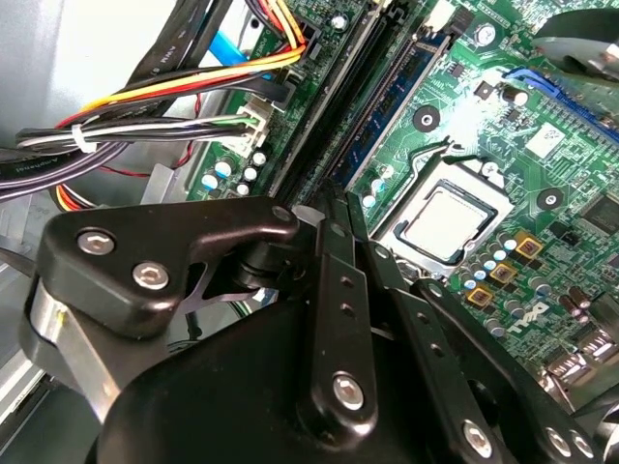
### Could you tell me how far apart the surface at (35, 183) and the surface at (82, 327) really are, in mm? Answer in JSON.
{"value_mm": 89}

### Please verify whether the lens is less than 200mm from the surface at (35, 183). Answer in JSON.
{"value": true}

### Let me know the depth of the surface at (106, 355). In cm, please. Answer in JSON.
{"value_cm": 6.6}

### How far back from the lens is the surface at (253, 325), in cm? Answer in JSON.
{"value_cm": 7.9}

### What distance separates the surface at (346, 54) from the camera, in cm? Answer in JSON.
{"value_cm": 15.2}

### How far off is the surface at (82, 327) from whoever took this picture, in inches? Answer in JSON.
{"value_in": 2.7}

